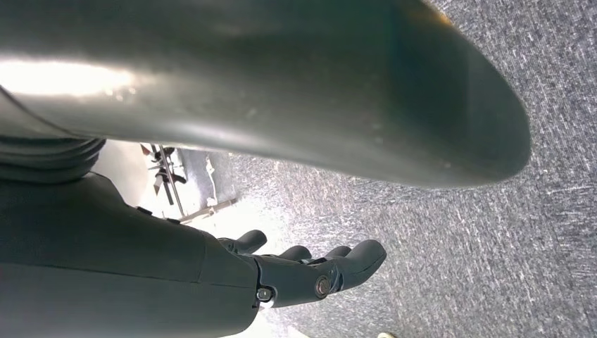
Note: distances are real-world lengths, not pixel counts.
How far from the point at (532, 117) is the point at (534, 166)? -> 0.088 meters
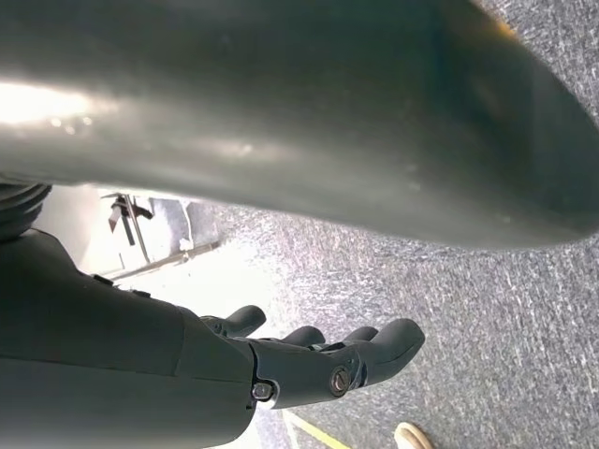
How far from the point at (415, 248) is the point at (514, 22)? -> 0.457 meters
